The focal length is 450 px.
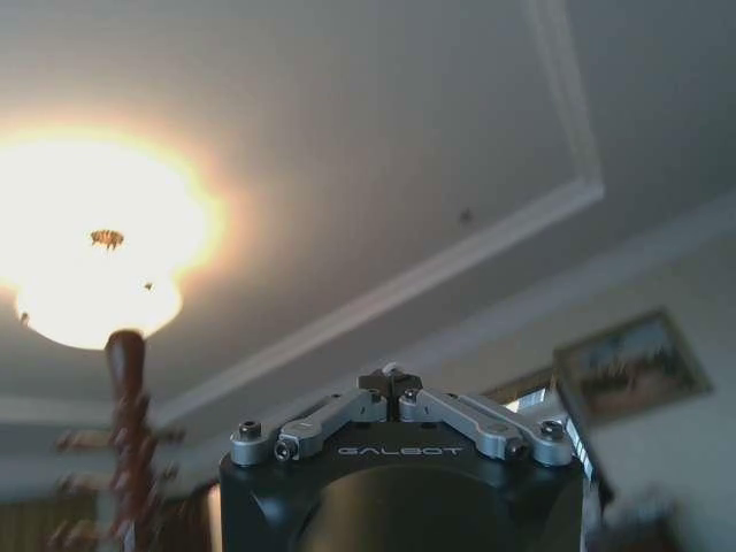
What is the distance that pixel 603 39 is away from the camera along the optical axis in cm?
163.8

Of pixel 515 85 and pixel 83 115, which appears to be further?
pixel 515 85

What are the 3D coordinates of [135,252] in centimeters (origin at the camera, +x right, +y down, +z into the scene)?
(-108.3, -13.4, 212.1)

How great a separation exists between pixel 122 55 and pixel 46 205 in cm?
76.8

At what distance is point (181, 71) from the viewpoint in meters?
1.454

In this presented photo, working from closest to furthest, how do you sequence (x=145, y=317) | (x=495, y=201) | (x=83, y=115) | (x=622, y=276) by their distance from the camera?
(x=83, y=115) → (x=145, y=317) → (x=495, y=201) → (x=622, y=276)

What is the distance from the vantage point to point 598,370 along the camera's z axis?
3232mm

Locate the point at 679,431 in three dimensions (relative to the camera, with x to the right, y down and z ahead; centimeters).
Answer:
(204.6, 98.1, 289.3)

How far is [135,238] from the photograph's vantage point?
81.40 inches

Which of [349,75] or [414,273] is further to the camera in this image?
[414,273]

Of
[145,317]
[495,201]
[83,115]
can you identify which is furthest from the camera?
[495,201]

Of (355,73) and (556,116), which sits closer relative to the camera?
(355,73)

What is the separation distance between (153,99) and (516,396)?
10.139ft

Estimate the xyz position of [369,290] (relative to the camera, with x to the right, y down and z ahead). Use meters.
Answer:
(0.044, 0.069, 3.150)

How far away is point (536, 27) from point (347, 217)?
3.897 ft

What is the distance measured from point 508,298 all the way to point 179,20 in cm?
300.0

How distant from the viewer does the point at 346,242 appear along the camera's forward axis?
2559mm

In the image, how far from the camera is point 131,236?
6.708 feet

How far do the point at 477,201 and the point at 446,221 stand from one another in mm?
211

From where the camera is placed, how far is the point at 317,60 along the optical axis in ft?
5.073

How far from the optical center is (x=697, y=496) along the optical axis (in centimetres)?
275.8

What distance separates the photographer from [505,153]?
2.253 m

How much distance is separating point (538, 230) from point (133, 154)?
2.234 m
